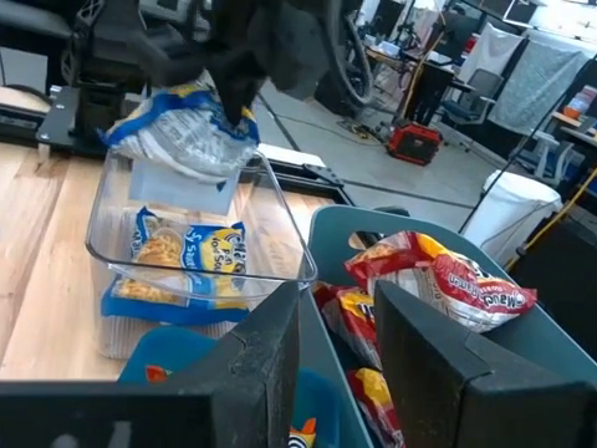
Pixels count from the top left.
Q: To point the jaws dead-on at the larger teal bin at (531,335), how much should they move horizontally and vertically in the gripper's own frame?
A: right by 17.8 cm / down by 14.6 cm
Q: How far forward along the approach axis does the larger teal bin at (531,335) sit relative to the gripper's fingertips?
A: 18.2 cm
